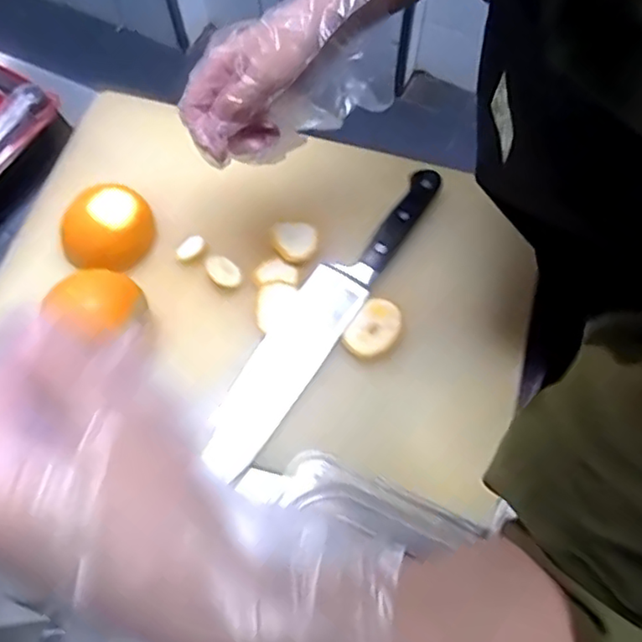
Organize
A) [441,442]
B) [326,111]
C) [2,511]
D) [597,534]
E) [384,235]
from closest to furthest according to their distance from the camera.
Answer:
[2,511], [597,534], [326,111], [441,442], [384,235]

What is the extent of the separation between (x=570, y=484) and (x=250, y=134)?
0.301 m

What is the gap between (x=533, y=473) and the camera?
0.312 meters

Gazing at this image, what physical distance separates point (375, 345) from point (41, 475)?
36.2 centimetres

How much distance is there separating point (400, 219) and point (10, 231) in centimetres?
36.7

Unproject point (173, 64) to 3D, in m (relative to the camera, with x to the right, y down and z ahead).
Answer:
(-0.385, -0.671, 1.642)

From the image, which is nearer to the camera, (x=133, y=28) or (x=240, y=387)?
(x=240, y=387)

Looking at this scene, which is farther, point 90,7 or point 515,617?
point 90,7

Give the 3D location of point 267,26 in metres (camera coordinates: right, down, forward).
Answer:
(-0.034, -0.186, 0.396)

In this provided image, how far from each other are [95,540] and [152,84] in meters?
1.678

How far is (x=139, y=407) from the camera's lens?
0.630 feet

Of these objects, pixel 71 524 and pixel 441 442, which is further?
pixel 441 442

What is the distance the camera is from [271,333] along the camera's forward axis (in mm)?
526

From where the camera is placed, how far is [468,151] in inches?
23.10

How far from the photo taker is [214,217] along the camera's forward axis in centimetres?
59.1

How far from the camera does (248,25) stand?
407 mm

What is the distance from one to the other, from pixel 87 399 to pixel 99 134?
483 mm

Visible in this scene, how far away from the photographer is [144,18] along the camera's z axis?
64.67 inches

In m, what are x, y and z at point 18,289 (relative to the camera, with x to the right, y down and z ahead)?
(-0.265, -0.028, 0.549)

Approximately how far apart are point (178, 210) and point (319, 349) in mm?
196

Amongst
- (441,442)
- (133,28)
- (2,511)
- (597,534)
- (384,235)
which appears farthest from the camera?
(133,28)

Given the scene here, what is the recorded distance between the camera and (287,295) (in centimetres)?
53.4

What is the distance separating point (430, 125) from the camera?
1.937 feet
